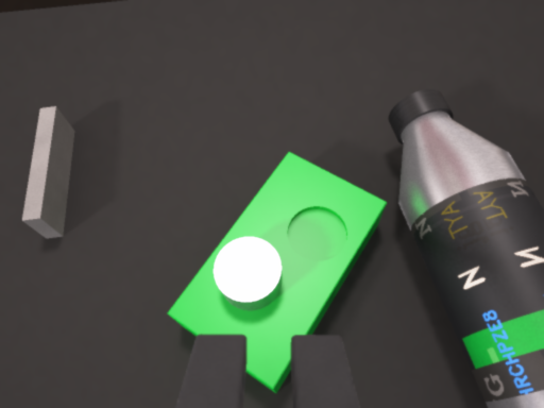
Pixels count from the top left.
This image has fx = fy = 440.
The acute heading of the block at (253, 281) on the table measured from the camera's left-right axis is 56°.
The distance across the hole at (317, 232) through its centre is 3 centimeters.
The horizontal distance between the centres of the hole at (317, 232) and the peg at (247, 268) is 4 centimeters.
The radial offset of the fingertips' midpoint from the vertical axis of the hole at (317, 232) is 7 centimeters.
